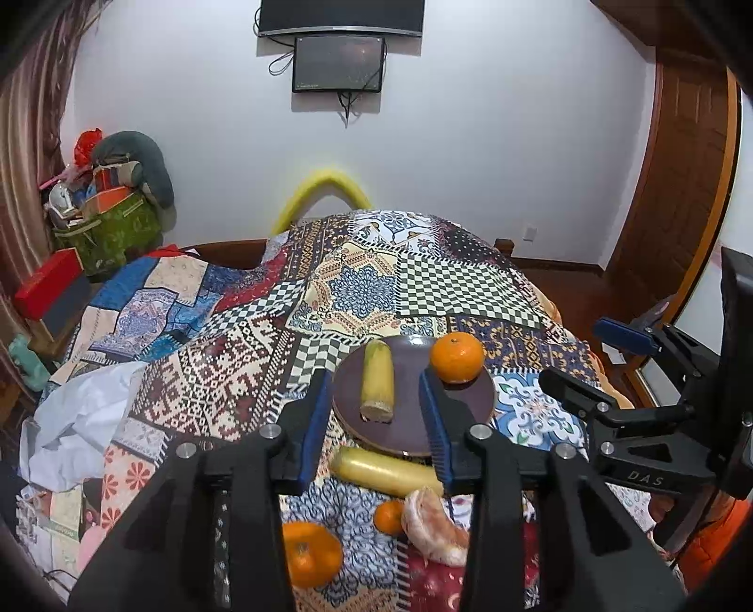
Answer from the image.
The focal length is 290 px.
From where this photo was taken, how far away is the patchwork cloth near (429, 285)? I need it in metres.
0.539 m
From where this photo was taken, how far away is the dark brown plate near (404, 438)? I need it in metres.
0.272 m
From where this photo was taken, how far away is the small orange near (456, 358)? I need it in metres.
0.325 m
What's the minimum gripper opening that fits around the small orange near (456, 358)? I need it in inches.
2.6 in
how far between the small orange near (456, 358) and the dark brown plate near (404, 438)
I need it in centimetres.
11.2 cm
